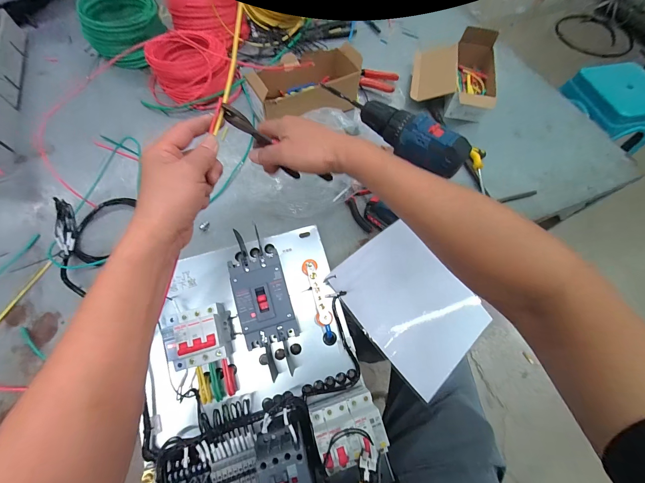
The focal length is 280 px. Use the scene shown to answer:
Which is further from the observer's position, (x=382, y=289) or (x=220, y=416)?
(x=382, y=289)

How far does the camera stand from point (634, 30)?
1.70m

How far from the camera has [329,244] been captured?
0.52 metres

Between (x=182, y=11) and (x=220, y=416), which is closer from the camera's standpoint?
(x=220, y=416)

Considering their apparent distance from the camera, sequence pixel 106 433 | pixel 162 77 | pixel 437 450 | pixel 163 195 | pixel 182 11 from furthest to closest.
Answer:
pixel 182 11 → pixel 162 77 → pixel 437 450 → pixel 163 195 → pixel 106 433

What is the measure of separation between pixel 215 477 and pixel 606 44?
2867mm

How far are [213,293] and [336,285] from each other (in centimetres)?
20.2

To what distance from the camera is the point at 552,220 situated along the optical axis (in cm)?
72.9

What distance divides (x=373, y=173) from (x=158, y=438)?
0.46 m

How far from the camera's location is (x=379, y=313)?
0.57 meters

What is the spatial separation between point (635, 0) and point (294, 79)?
2.45 metres

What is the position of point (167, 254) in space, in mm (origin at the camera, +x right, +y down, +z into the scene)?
(-148, 12, 270)

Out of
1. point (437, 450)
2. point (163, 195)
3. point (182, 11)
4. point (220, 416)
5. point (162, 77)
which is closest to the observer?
point (163, 195)

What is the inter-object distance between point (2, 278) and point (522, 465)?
4.544ft

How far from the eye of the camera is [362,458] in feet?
1.09

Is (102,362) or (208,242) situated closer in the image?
(102,362)

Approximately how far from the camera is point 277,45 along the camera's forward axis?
0.74 metres

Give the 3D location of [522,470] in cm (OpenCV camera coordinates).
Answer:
(62.0, 71.4, 87.7)

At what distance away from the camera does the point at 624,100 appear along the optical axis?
39.52 inches

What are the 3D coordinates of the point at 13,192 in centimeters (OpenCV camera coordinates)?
(-60.6, -9.6, 55.3)

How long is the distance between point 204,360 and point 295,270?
0.19 meters

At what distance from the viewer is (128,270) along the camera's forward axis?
0.24 metres

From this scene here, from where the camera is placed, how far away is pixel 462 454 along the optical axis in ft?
1.48
